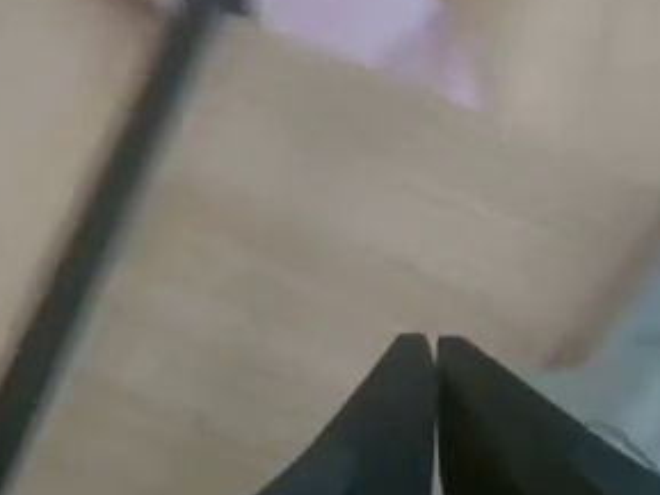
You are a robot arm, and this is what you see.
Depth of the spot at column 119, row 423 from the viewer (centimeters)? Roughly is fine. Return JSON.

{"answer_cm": 18}

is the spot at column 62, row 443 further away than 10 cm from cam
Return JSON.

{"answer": true}

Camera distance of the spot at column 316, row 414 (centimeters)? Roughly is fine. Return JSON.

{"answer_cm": 19}

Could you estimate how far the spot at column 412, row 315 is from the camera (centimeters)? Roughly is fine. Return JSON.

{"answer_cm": 19}

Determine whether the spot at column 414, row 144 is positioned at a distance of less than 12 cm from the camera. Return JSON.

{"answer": false}

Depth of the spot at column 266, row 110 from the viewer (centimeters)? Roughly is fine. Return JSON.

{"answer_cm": 20}

